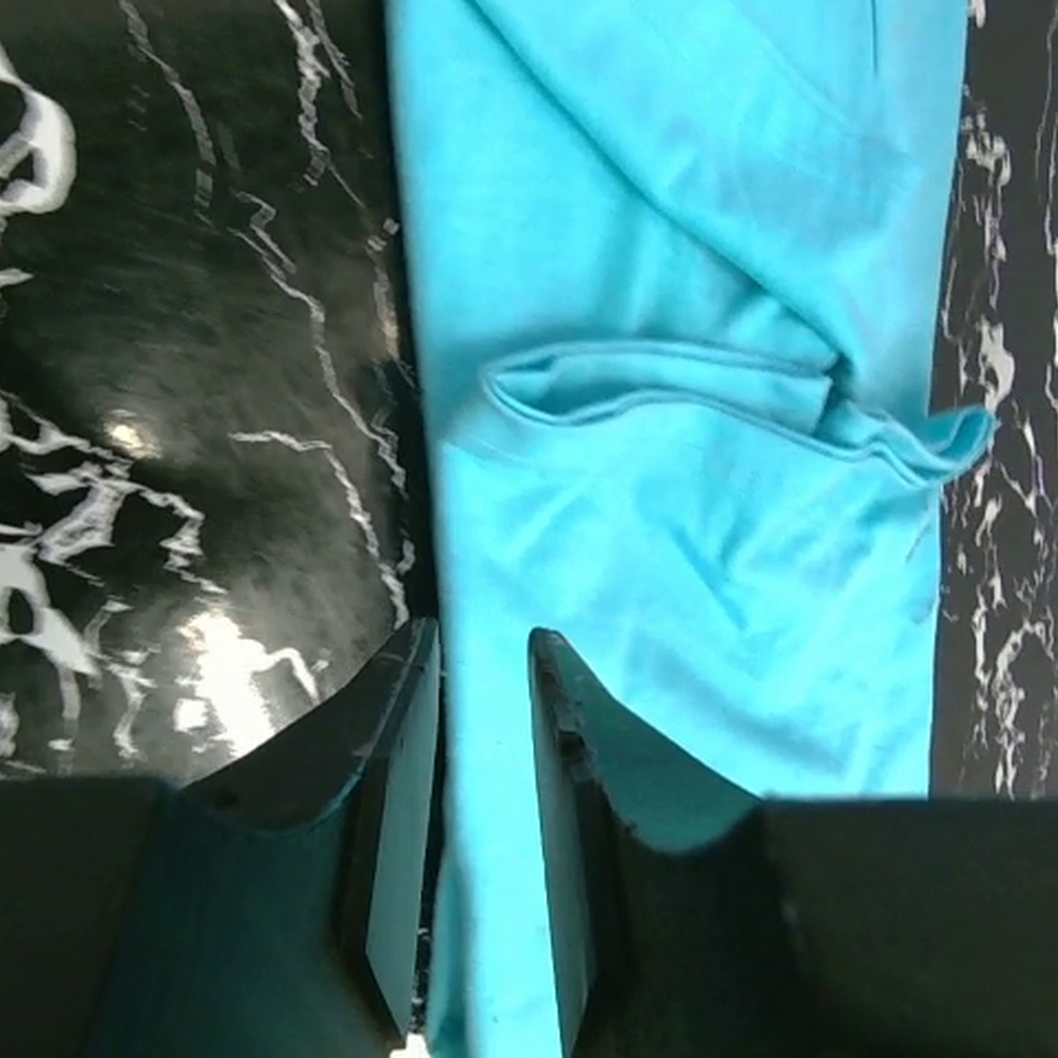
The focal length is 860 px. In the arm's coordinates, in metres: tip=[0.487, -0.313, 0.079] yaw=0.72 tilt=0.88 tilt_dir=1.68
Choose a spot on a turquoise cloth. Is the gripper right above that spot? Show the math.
Turquoise cloth: pixel (675, 203)
Where the gripper would land: (333, 577)
Offset right in the picture ≈ 0.083 m
Offset up in the picture ≈ 0.090 m
Picture right, in the arm's axes = (cos(yaw), sin(yaw)) = (cos(0.72), sin(0.72)) = (0.752, 0.659)
Picture up, in the arm's axes = (-sin(yaw), cos(yaw)) = (-0.659, 0.752)
Move = offset right × picture right + offset up × picture up = 0.083 × (0.752, 0.659) + 0.090 × (-0.659, 0.752) = (0.003, 0.122) m
Target = tip + move = (0.487, -0.313) + (0.003, 0.122) = (0.490, -0.191) m
Length of the move = √(0.003² + 0.122²) = 0.122 m
Lined up (within 0.02 m)? 0.122 ≥ 0.02, so no
